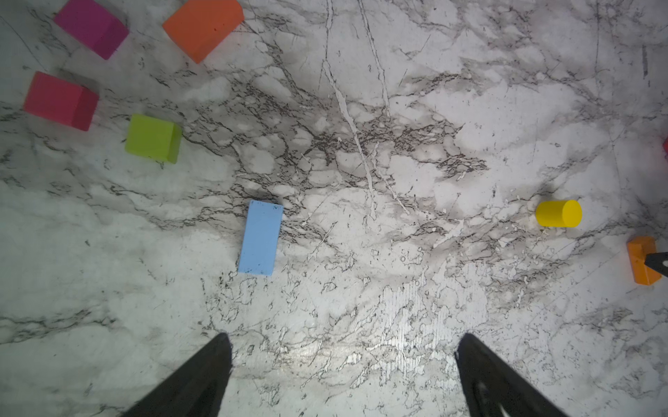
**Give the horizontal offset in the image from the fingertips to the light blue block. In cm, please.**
7.1 left

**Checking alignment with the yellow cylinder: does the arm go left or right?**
right

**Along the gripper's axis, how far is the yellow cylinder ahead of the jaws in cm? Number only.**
17.6

